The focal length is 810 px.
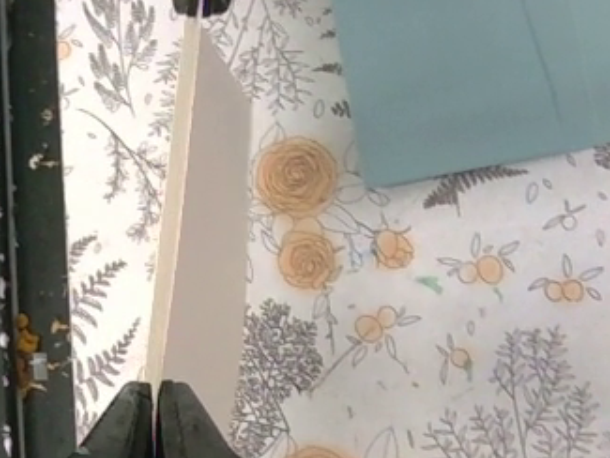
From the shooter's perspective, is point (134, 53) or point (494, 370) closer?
point (494, 370)

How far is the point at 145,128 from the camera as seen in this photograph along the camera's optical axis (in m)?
0.403

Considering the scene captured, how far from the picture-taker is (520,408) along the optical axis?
1.229ft

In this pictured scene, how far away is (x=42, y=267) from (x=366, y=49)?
0.615ft

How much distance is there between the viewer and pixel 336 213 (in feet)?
1.295

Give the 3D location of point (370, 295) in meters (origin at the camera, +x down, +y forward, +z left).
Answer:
(0.031, 0.385, -0.029)

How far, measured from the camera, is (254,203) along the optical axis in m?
0.394

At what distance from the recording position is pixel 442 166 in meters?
0.396

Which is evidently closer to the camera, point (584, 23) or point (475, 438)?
point (475, 438)

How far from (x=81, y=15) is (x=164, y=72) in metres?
0.055

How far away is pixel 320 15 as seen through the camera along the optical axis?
420 mm

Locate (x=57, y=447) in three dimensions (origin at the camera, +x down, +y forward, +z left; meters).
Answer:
(0.104, 0.367, 0.118)

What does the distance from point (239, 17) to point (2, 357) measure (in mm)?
206

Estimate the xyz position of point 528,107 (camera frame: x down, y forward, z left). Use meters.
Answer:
(-0.054, 0.402, -0.100)

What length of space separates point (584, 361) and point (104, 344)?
0.712 ft

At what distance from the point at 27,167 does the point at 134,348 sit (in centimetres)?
11.0

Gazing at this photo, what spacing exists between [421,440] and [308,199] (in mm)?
122

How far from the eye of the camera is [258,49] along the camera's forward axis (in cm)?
41.5

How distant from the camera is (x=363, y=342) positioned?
0.380 meters

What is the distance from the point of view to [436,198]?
398 millimetres

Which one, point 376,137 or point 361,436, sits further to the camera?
point 376,137
